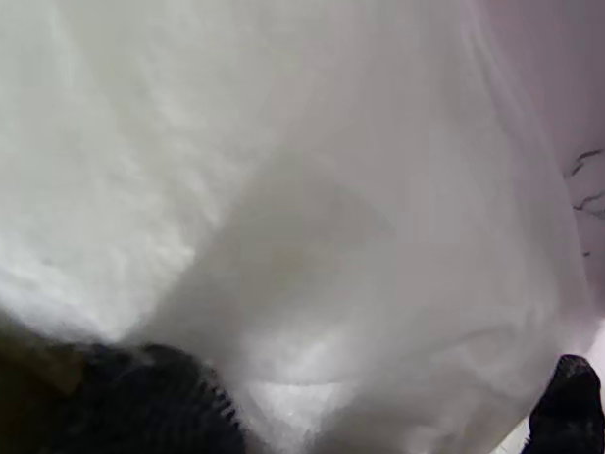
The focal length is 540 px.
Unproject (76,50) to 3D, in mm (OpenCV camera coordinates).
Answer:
(-30, -24, 83)

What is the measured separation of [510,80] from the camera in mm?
99

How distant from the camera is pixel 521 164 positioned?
0.105 meters

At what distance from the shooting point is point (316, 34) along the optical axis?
0.291 ft

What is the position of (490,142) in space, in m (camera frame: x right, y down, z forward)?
(0.037, -0.017, 0.102)

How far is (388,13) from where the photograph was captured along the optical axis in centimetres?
8.9

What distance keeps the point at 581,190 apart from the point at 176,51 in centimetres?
9.1

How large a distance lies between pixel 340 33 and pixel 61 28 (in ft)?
0.127

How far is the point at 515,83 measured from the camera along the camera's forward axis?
0.328 feet

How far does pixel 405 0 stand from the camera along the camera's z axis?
89mm

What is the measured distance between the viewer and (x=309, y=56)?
0.295 ft

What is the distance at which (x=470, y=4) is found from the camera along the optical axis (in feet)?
0.304

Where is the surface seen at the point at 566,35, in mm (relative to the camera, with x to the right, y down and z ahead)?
(53, -39, 103)

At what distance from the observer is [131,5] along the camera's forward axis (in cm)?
8.4
